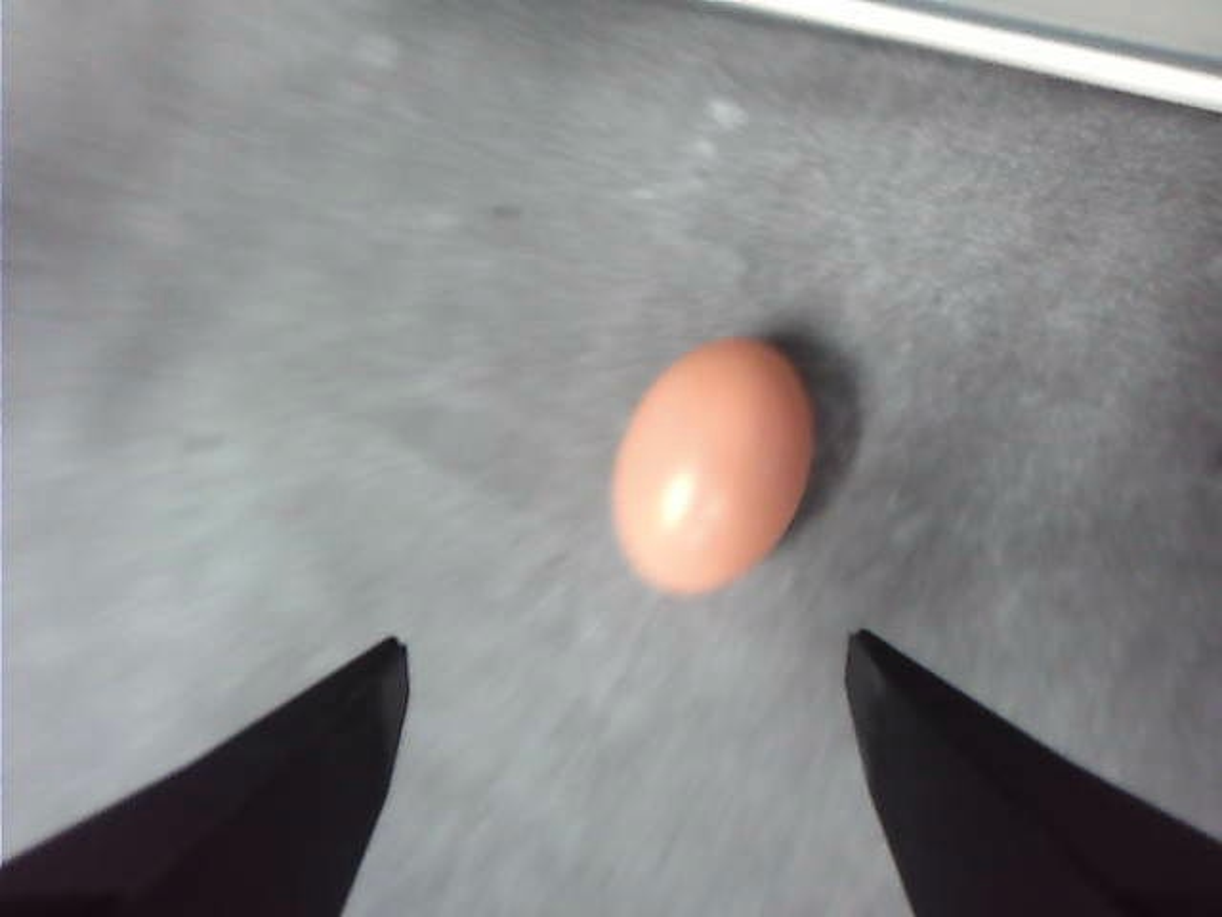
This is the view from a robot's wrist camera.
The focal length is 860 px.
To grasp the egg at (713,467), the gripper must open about 4 cm.
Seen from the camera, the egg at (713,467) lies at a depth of 19 cm.
